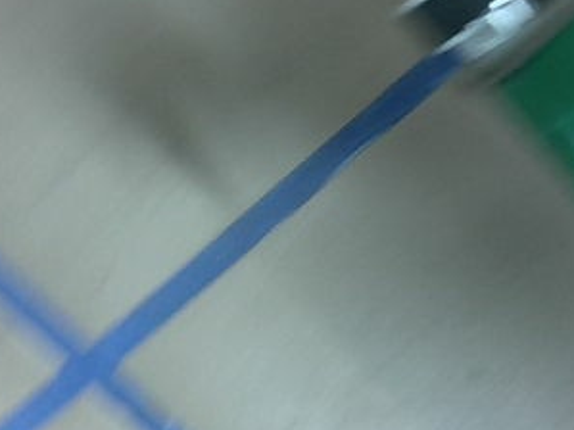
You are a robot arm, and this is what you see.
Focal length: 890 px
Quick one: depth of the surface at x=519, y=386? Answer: 28.5 centimetres
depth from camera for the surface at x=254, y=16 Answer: 25.1 centimetres
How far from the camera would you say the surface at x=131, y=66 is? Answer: 25.4 centimetres
